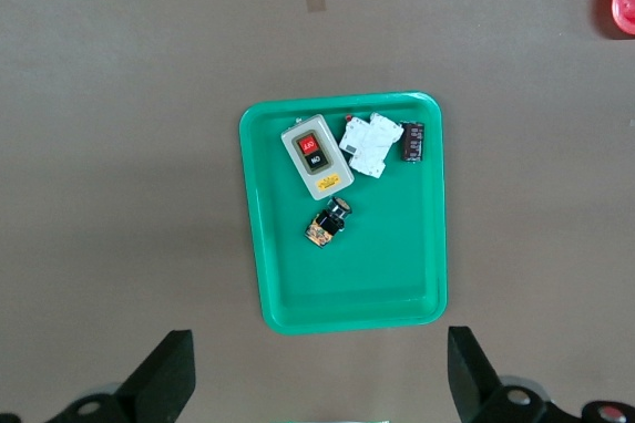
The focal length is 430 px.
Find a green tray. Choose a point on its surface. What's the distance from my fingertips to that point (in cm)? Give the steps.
Where the fingertips would meet: pixel (323, 336), depth ≈ 16.4 cm
Green tray: pixel (380, 275), depth ≈ 63.2 cm
Forward = object depth - fingertip depth = 63.2 - 16.4 = 46.8 cm
Right of the fingertips ≈ 5.5 cm
Down from the fingertips ≈ 8.6 cm
Total distance = sqrt(forward^2 + right^2 + down^2) = sqrt(46.8^2 + 5.5^2 + 8.6^2) = 47.9 cm
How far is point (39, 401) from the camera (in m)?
0.664
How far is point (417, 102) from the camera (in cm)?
56.6
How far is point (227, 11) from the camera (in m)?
0.553
